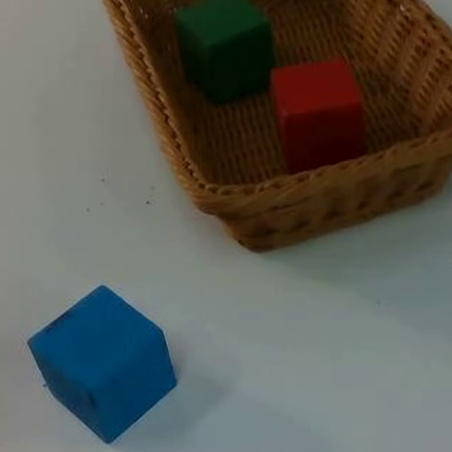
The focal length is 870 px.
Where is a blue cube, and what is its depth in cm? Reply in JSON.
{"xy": [105, 362], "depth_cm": 42.3}
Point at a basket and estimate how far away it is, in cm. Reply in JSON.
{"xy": [313, 204], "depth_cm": 49.5}
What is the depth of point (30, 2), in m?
0.73
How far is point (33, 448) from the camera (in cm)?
45.1
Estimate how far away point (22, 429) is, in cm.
46.0
